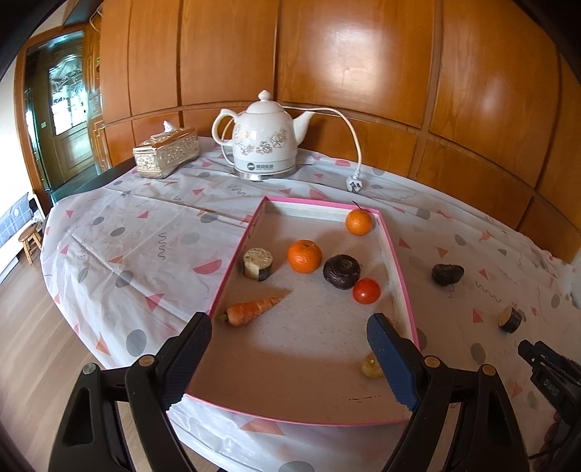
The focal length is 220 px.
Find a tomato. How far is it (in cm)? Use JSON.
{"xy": [366, 291], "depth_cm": 22.1}
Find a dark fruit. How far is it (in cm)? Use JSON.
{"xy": [341, 271], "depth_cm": 23.8}
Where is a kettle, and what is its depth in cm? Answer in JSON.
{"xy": [265, 139], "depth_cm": 41.1}
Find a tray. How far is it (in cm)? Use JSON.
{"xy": [289, 366], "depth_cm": 18.0}
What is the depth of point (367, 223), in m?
0.31
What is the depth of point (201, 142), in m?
0.63
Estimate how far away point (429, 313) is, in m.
0.23
